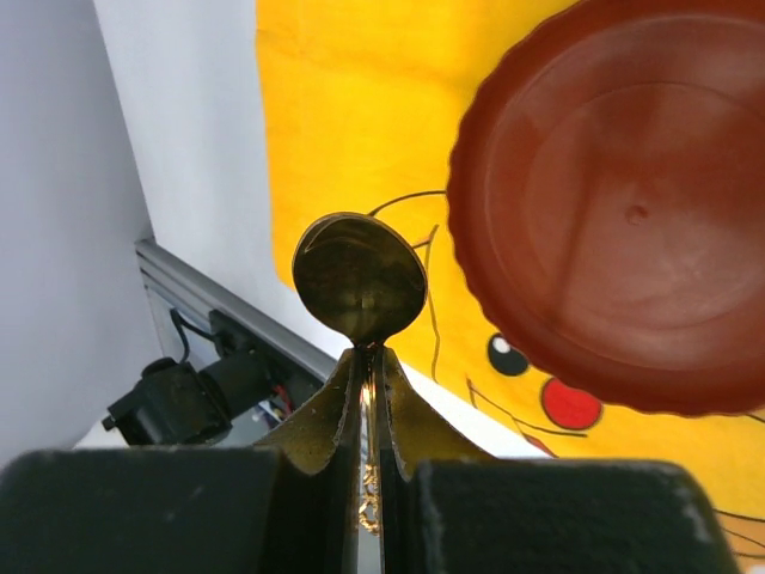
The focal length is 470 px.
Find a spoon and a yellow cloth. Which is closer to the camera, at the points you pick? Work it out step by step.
Spoon: pixel (356, 274), depth ≈ 12.6 cm
Yellow cloth: pixel (371, 83), depth ≈ 26.9 cm
Depths: 12.6 < 26.9
Answer: spoon
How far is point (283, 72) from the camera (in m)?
0.315
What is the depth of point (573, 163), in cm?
20.7
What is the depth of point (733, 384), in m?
0.189
